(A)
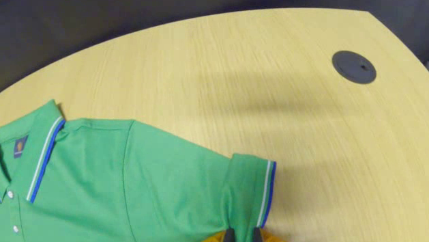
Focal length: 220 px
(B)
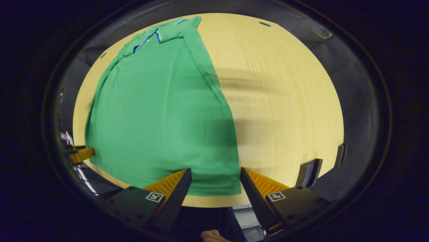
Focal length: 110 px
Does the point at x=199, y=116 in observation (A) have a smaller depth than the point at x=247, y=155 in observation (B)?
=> No.
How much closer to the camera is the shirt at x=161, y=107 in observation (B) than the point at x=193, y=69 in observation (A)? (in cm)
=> 7.9 cm.
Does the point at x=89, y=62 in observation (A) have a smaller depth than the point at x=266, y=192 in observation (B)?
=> No.
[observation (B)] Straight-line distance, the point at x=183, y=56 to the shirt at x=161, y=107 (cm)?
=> 11.0 cm.
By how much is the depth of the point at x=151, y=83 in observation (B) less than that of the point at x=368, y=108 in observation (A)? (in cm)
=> 3.0 cm.
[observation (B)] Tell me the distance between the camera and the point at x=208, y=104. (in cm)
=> 13.8 cm.
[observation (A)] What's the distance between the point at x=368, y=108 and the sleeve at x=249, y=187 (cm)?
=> 14.0 cm.
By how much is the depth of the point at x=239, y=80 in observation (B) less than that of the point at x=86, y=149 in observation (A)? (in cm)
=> 3.0 cm.
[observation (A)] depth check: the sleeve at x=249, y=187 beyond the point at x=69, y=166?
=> No.
